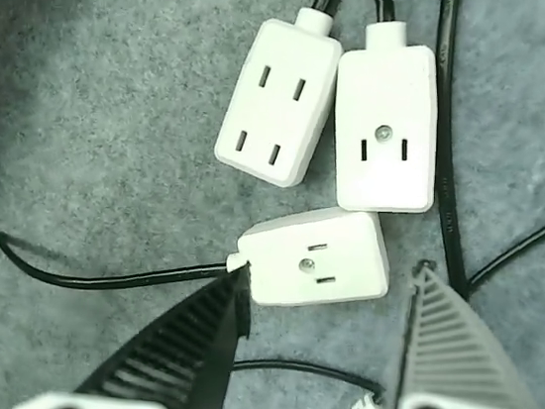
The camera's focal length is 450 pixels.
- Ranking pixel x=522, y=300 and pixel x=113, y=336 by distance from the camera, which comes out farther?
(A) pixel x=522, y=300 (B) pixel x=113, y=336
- (B) pixel x=113, y=336
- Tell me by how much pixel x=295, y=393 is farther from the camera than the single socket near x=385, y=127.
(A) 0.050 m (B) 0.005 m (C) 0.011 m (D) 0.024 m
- (A) 0.050 m
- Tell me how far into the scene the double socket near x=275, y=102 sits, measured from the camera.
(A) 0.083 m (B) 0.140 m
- (B) 0.140 m
